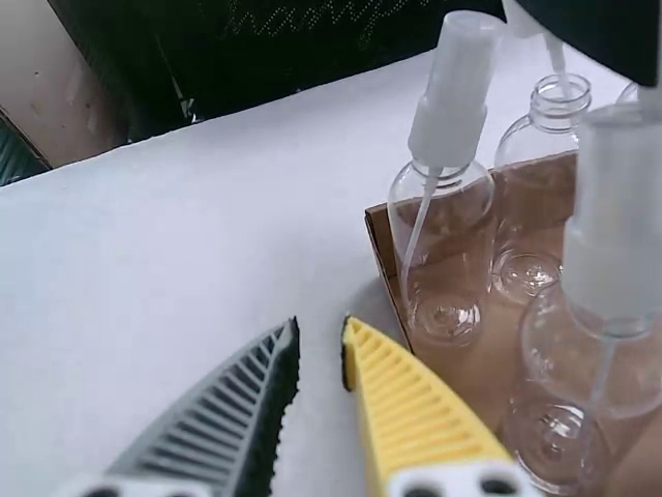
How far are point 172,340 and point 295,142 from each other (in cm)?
17.8

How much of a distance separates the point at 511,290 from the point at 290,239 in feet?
0.441

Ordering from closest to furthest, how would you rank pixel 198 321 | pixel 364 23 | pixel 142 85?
pixel 198 321
pixel 364 23
pixel 142 85

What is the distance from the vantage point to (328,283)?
268 mm

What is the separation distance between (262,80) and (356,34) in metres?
0.117

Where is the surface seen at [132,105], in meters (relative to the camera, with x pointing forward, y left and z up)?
(1.308, 0.558, 0.404)

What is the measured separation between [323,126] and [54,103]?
2.652ft

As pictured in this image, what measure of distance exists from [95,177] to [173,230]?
116 mm

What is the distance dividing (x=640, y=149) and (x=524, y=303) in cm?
16.7

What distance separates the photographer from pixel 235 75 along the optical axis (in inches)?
20.84

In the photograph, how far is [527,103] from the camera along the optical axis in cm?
33.5

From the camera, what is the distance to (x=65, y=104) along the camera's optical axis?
970mm

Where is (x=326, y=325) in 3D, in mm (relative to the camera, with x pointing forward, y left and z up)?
(249, 4, -40)

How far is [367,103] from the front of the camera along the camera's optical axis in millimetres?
376

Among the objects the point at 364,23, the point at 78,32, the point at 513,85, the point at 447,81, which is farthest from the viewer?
the point at 78,32

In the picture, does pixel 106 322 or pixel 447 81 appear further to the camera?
pixel 106 322

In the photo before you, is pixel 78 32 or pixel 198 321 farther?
pixel 78 32

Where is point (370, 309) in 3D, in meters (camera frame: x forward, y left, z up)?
(0.251, -0.020, -0.032)

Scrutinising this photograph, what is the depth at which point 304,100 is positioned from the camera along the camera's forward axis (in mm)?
397

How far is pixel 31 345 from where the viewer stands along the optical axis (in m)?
0.284

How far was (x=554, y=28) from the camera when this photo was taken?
4.06 inches

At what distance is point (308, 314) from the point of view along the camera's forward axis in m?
0.256

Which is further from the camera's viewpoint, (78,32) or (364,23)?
(78,32)
